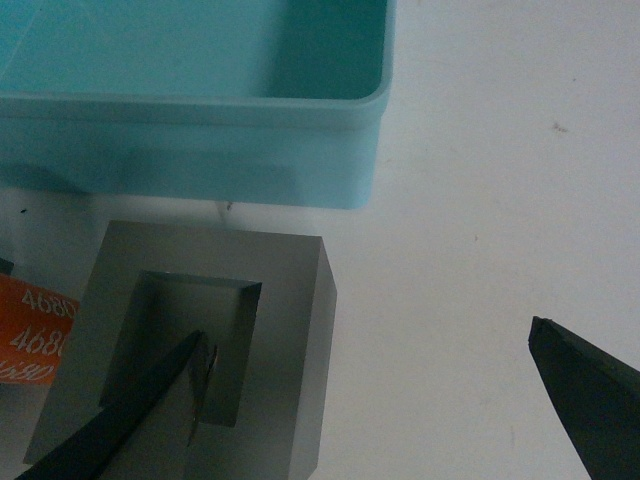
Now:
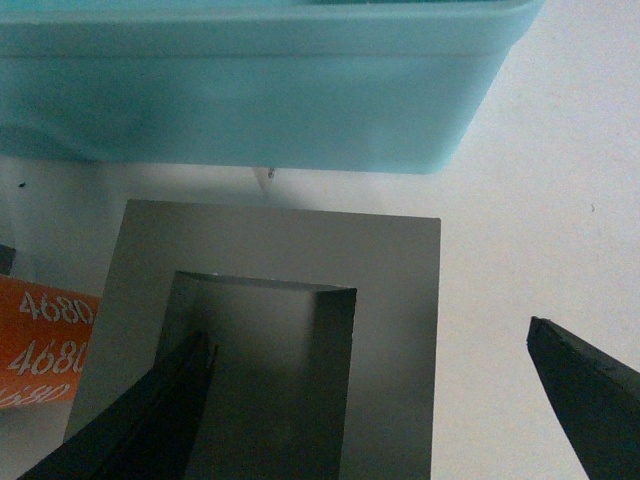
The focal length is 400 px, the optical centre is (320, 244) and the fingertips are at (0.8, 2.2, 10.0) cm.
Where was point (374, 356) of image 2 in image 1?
[269, 329]
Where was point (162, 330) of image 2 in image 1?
[127, 313]
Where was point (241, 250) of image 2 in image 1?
[186, 257]
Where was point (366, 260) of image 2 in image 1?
[270, 264]
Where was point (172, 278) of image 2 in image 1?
[137, 275]
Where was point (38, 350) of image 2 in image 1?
[33, 333]
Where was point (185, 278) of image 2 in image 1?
[146, 275]
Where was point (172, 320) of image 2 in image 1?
[135, 305]
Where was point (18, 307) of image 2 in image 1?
[21, 298]
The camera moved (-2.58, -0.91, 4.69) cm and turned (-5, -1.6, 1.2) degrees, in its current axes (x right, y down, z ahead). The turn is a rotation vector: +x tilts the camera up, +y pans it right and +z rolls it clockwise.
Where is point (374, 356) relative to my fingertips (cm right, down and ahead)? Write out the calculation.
Match in image 1: (269, 329)
Lens distortion: small
Without the rotation = (269, 329) rotated by (5, 1.6, -1.2) degrees = (282, 294)
Disparity in x = 282 - 374 = -92 px
Pixels from centre = 282 - 320 = -38 px
Depth = (focal length * move right - pixels from centre * move ahead) / disparity = (400 * (-2.58) - (-38) * 4.69) / (-92) = (-1032 - (-178.22)) / (-92) = -853.78 / (-92) = 9.3 cm
Right of the camera = (x - centre x) * depth / focal length = (374 - 320) * 9.3 / 400 = 1.3 cm
Down from the camera = (y - centre y) * depth / focal length = (356 - 244) * 9.3 / 400 = 2.6 cm
From the fingertips = (right, down, depth) - fingertips = (1.3, 2.6, 9.3) - (0.8, 2.2, 10.0) = (0.5, 0.4, -0.7) cm
Between the fingers? yes
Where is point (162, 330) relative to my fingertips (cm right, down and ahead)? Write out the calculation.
Match in image 1: (127, 313)
Lens distortion: small
Without the rotation = (127, 313) rotated by (5, 1.6, -1.2) degrees = (144, 281)
Disparity in y = 281 - 330 = -49 px
Pixels from centre = 281 - 244 = 37 px
Depth = (focal length * move down - pixels from centre * move ahead) / disparity = (400 * (-0.91) - 37 * 4.69) / (-49) = (-364 - 173.53) / (-49) = -537.53 / (-49) = 11.0 cm
Right of the camera = (x - centre x) * depth / focal length = (162 - 320) * 11.0 / 400 = -4.3 cm
Down from the camera = (y - centre y) * depth / focal length = (330 - 244) * 11.0 / 400 = 2.4 cm
From the fingertips = (right, down, depth) - fingertips = (-4.3, 2.4, 11.0) - (0.8, 2.2, 10.0) = (-5.1, 0.2, 1.0) cm
Between the fingers? no
